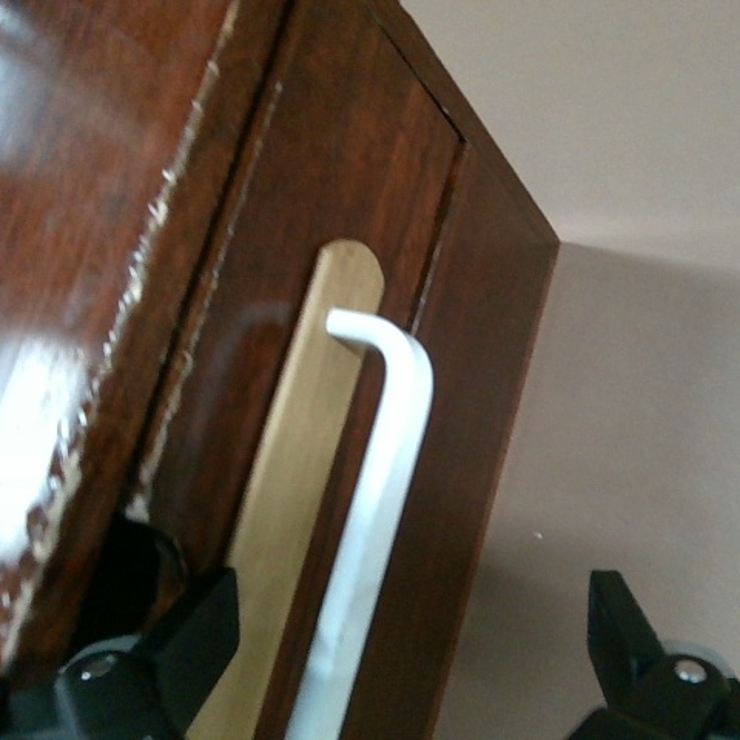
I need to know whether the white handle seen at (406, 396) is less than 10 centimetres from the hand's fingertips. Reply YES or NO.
YES
